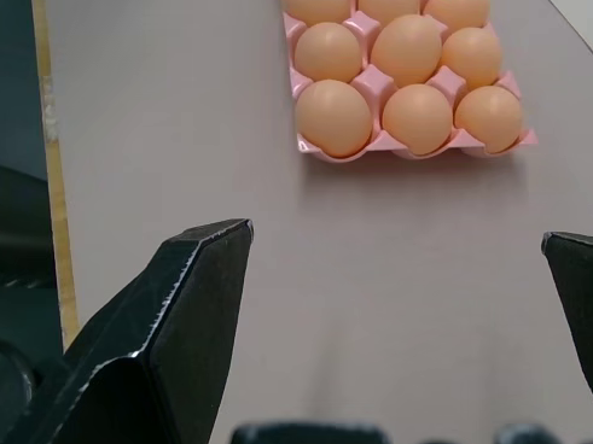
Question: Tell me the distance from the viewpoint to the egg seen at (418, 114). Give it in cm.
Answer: 25.4 cm

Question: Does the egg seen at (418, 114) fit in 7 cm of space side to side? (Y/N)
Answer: Y

